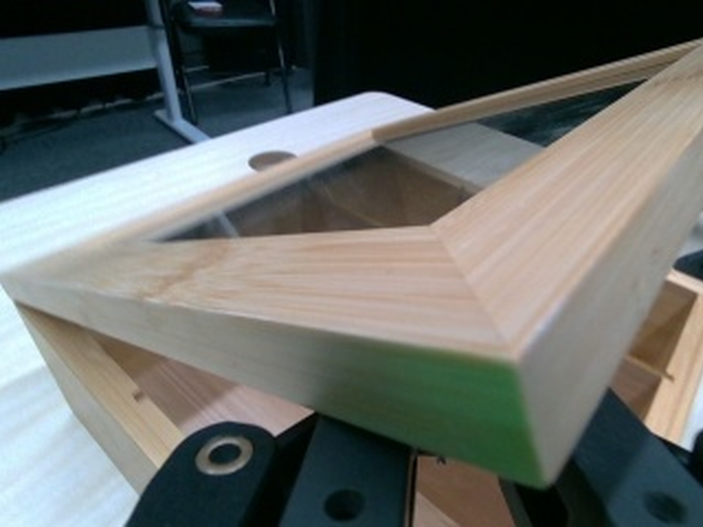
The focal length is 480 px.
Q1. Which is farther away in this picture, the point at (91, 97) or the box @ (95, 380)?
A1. the point at (91, 97)

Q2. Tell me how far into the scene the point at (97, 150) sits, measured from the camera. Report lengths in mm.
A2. 1825mm

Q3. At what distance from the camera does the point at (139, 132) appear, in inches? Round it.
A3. 77in

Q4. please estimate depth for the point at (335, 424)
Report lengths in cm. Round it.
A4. 6cm

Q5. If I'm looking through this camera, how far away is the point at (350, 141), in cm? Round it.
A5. 32cm

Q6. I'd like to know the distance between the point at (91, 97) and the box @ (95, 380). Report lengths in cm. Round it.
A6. 230cm

